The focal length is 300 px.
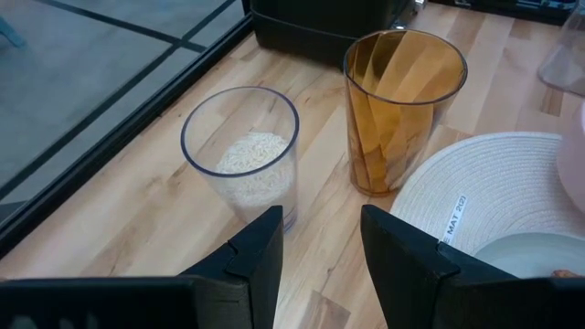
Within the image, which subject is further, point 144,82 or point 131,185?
point 144,82

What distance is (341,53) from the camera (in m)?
0.437

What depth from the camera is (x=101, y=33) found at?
2.294 metres

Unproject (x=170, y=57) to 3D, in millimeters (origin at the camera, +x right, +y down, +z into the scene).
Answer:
(-865, -762, 2034)

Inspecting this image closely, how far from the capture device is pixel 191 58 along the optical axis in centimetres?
200.2

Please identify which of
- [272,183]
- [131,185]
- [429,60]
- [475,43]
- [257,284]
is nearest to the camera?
[257,284]

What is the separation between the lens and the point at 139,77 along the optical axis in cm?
193.7

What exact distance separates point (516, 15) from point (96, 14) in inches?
119.46

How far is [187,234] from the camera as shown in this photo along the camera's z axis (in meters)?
0.332

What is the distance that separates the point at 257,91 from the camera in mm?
239

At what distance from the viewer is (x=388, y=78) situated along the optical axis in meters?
0.276

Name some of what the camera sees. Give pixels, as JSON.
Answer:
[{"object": "glass", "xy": [243, 156]}]

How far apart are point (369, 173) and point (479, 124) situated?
198mm

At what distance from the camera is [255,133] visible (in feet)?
0.910

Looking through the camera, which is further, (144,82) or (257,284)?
(144,82)

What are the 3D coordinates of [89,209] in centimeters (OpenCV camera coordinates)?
(-25.4, 5.3, 36.0)

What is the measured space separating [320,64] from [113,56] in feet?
7.208

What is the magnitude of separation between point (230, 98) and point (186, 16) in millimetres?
2504
